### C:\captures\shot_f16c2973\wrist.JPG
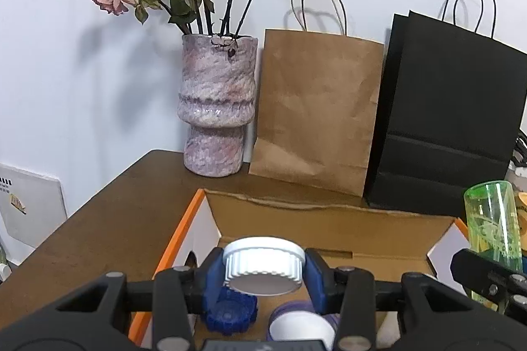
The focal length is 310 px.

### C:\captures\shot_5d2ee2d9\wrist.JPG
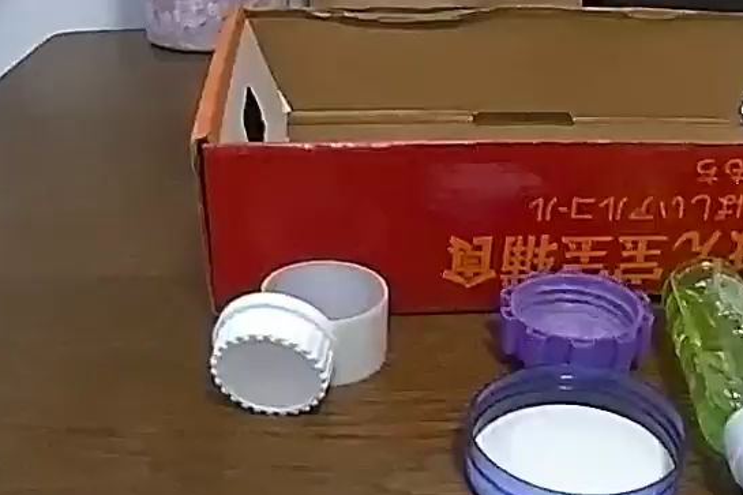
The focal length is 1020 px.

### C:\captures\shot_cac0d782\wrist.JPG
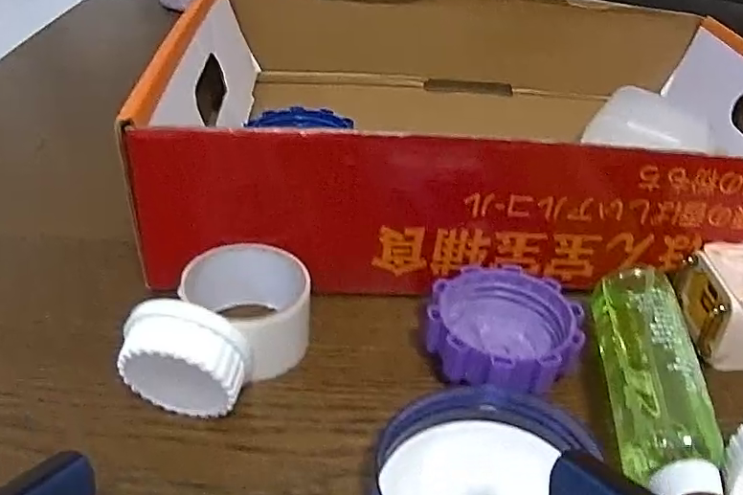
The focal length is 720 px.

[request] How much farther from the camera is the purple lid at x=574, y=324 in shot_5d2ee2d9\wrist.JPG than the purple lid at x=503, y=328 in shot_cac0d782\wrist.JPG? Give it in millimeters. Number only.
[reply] 108
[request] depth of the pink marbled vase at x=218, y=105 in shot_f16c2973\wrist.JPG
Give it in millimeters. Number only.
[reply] 479
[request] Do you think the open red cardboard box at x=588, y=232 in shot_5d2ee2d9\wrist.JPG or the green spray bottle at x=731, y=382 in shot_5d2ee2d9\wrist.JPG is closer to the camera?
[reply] green spray bottle
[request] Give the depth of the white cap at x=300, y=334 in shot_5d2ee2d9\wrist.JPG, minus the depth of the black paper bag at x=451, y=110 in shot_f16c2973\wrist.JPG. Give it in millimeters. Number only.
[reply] -114
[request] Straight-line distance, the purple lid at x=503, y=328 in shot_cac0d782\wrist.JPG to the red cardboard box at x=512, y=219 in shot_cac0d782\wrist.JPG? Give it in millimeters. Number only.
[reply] 41
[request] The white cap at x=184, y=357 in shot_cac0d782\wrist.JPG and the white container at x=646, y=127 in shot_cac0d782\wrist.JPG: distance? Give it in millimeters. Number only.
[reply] 245
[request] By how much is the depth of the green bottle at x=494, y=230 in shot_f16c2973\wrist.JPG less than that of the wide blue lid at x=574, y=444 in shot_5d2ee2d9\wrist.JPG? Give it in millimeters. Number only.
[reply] 182
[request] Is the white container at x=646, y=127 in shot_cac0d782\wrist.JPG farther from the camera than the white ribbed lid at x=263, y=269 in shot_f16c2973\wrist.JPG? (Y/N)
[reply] Y
